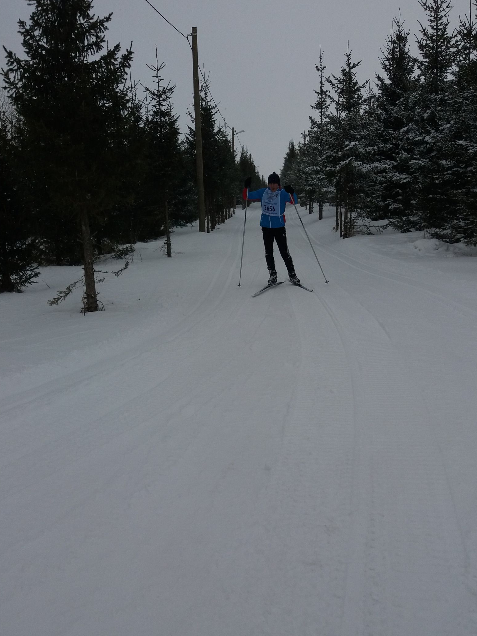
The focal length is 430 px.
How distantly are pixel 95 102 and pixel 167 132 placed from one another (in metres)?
9.78

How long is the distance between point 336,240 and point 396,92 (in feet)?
22.1

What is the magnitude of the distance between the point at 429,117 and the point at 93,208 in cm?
1332

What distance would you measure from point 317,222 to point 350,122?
14.4m

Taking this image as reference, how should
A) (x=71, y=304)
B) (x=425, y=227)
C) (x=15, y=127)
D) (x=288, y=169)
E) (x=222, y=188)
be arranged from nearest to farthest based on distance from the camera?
(x=15, y=127)
(x=71, y=304)
(x=425, y=227)
(x=222, y=188)
(x=288, y=169)

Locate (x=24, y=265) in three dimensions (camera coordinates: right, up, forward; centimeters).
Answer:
(-602, 151, 1226)

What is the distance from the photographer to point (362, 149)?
17277mm

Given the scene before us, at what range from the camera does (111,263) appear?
663 inches

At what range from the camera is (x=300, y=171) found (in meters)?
44.0

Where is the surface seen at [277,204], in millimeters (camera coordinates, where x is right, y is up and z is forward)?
(785, 2279, 8635)

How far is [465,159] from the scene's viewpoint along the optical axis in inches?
459

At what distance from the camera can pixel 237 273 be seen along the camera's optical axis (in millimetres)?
11217

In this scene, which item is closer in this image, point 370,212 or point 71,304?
point 71,304

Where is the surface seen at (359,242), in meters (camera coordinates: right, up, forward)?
(4.82, 3.02, 17.01)

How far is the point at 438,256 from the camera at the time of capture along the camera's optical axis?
12.5 metres

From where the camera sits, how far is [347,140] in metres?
17.8

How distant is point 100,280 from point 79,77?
3.42 m

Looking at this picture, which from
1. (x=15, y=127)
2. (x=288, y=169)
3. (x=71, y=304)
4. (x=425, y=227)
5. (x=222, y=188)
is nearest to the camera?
(x=15, y=127)

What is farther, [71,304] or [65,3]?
[71,304]

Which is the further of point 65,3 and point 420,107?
point 420,107

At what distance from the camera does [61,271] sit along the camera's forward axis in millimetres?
15785

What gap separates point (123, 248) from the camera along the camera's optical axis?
1650 centimetres

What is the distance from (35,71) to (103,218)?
257cm
